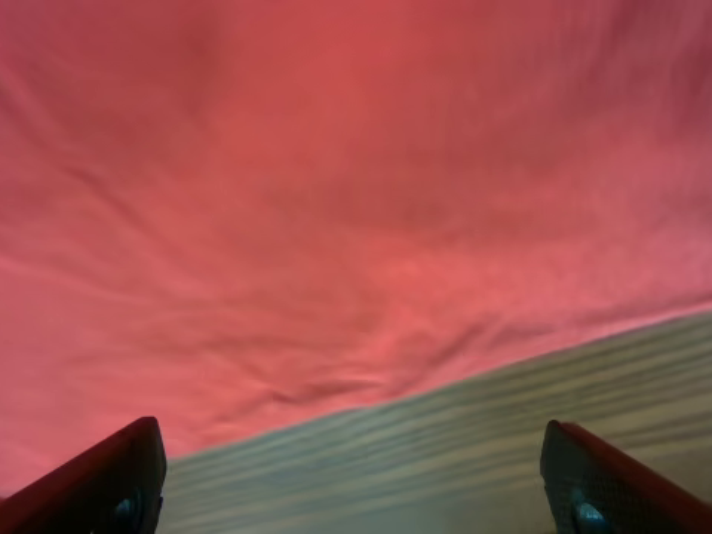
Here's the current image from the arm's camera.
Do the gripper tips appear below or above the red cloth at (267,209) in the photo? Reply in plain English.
In the photo, the gripper tips are below the red cloth at (267,209).
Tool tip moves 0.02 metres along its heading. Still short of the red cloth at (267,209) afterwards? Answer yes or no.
yes
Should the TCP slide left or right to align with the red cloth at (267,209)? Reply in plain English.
From what I can see, left.
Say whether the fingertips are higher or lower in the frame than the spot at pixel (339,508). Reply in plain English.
The fingertips are higher in the frame.
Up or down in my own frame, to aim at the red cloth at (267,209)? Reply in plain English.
Move the hand up.
